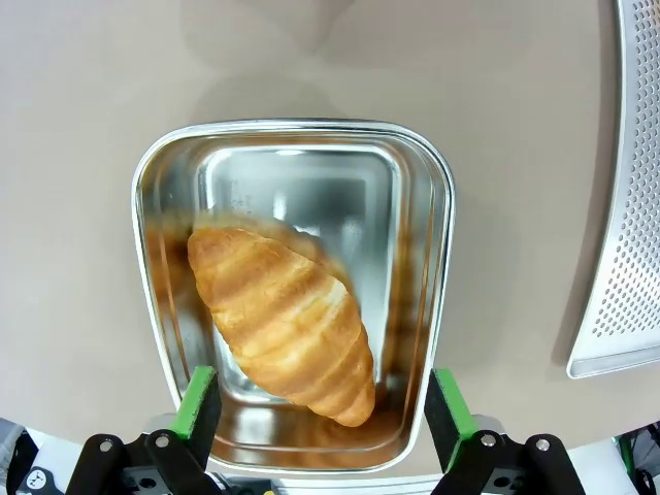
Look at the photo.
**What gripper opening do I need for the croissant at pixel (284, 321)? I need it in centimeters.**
6.8

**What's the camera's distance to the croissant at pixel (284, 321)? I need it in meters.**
0.174

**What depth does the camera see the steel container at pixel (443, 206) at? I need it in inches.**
5.3

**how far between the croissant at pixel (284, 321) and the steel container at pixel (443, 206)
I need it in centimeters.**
8.9

